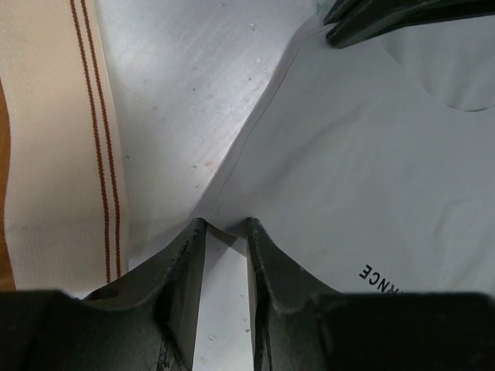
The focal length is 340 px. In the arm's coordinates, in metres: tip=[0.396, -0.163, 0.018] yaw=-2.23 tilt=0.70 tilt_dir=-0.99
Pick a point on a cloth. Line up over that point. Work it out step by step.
Cloth: at (65, 223)
Going straight down, the gripper lands at: (223, 217)
Error right in the picture ~ -0.058 m
Error up in the picture ~ 0.013 m
Picture right, in the arm's axes = (cos(yaw), sin(yaw)) = (cos(-2.23), sin(-2.23)) = (-0.612, -0.790)
Picture up, in the arm's axes = (-sin(yaw), cos(yaw)) = (0.790, -0.612)
Move = error right * picture right + error up * picture up = -0.058 * (-0.612, -0.790) + 0.013 * (0.790, -0.612) = (0.046, 0.038) m
Goal = tip + move = (0.396, -0.163) + (0.046, 0.038) = (0.442, -0.125) m
Length of the move = sqrt(0.046**2 + 0.038**2) = 0.060 m
Lined up to begin with (within 0.02 m)? 0.060 >= 0.02, so no
